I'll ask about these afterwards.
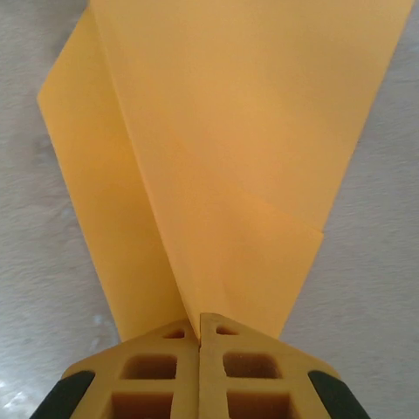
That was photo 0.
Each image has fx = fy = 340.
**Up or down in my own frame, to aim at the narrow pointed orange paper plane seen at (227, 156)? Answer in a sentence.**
The gripper should go up.

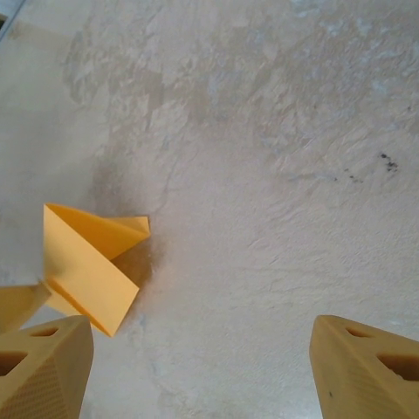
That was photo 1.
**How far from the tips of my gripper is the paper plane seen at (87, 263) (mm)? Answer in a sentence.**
The gap is 200 mm.

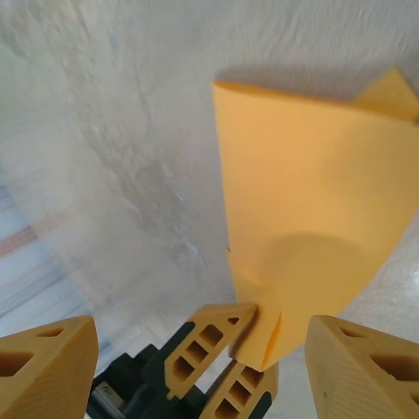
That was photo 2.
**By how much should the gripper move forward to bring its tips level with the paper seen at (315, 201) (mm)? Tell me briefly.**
Approximately 54 mm.

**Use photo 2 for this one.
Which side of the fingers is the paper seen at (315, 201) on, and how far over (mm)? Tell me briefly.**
44 mm right, more or less.

